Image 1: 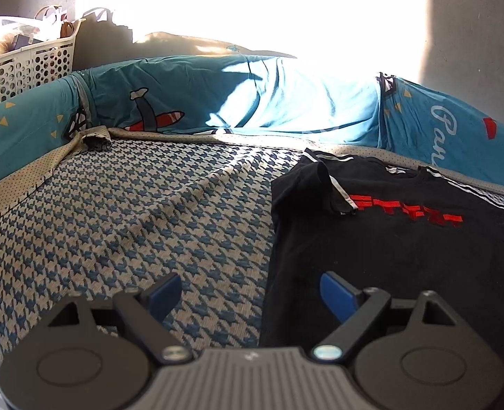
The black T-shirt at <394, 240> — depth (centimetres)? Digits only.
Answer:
28.9
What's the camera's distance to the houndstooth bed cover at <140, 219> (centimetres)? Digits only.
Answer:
29.5
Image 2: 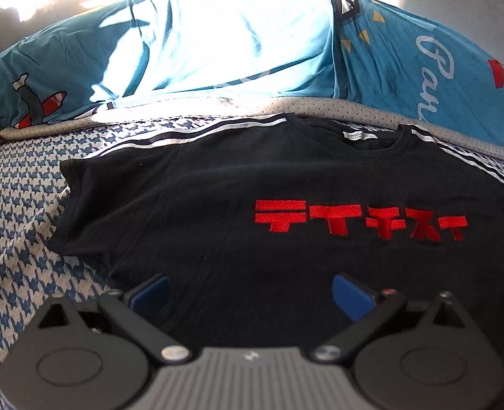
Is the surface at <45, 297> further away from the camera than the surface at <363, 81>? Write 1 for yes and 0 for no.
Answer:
0
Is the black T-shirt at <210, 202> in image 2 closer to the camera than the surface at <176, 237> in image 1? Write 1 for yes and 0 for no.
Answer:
1
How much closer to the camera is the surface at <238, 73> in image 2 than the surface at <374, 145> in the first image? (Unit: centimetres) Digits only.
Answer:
17.7
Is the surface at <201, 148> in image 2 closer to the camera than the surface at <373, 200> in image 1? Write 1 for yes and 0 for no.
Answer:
1
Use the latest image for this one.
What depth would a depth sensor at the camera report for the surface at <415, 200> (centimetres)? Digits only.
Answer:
21.4
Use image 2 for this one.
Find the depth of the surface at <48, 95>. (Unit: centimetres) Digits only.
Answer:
30.9
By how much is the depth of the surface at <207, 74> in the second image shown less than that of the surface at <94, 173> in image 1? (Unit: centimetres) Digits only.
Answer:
6.5
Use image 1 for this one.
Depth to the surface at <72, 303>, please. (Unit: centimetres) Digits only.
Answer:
7.6
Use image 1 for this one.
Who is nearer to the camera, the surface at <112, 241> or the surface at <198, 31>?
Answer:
surface at <112, 241>
